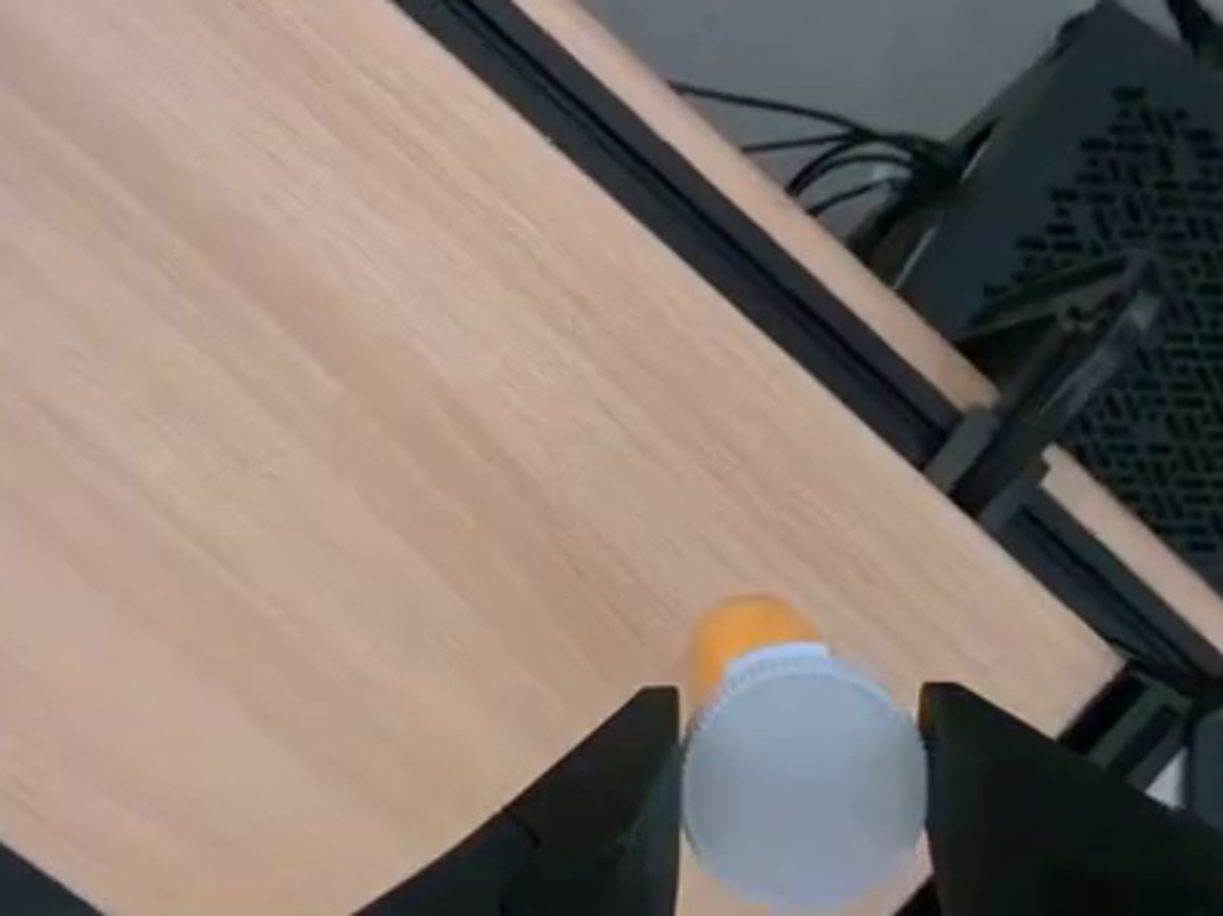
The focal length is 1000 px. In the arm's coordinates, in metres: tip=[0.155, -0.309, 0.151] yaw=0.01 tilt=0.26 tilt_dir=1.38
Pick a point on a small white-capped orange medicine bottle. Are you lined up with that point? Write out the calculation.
Small white-capped orange medicine bottle: at (785, 773)
Going straight down, the gripper lands at: (795, 721)
Gap right in the picture ≈ -0.002 m
Gap up in the picture ≈ -0.003 m
Picture right, in the arm's axes = (cos(yaw), sin(yaw)) = (cos(0.01), sin(0.01)) = (1.000, 0.010)
Picture up, in the arm's axes = (-sin(yaw), cos(yaw)) = (-0.010, 1.000)
Move = gap right × picture right + gap up × picture up = -0.002 × (1.000, 0.010) + (-0.003) × (-0.010, 1.000) = (-0.002, -0.003) m
Target = tip + move = (0.155, -0.309) + (-0.002, -0.003) = (0.153, -0.312) m
Length of the move = √((-0.002)² + (-0.003)²) = 0.004 m
Lined up (within 0.02 m)? 0.004 < 0.02, so yes
